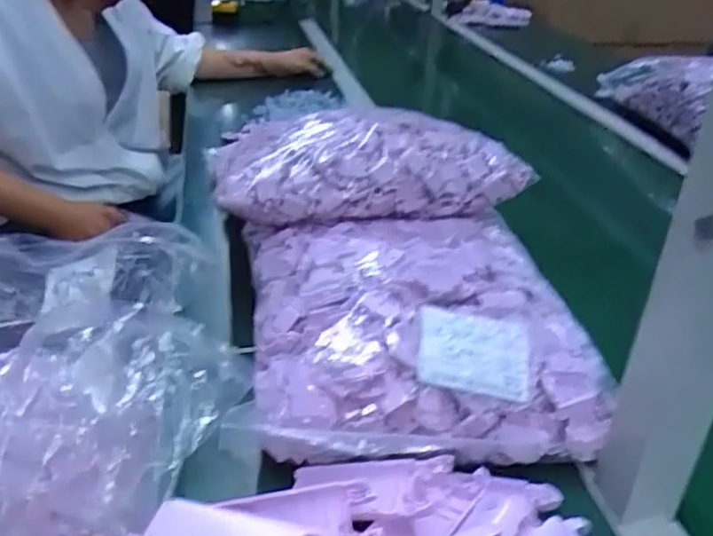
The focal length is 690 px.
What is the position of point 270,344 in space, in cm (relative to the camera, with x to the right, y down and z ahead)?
(-6.3, 5.6, 50.5)

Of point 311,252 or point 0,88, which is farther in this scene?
point 0,88

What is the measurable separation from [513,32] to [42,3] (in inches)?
59.23

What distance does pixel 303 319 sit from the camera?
50.9 centimetres

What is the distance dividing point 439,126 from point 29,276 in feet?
1.40

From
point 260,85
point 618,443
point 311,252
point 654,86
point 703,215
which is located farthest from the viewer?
point 260,85

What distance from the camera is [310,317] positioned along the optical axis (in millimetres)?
509

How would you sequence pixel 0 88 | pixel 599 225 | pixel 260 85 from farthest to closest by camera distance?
1. pixel 599 225
2. pixel 260 85
3. pixel 0 88

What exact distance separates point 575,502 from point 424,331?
0.15m

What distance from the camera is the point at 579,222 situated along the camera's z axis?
162.6 cm

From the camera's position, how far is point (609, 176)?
57.11 inches

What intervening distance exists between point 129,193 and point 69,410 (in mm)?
657

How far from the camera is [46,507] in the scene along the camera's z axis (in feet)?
1.75

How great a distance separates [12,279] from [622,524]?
1.937 feet

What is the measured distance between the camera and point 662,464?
0.44m

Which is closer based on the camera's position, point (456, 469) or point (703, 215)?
point (703, 215)

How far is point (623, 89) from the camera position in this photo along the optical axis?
126.4 cm

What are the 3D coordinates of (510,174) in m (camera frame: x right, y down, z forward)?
(0.141, -0.086, 0.628)

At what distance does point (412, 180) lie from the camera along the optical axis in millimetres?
626

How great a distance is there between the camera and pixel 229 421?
0.45 meters

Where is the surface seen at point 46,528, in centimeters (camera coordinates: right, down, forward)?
(-24.0, 20.2, 53.2)

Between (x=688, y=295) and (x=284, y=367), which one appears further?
(x=284, y=367)

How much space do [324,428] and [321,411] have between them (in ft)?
0.04
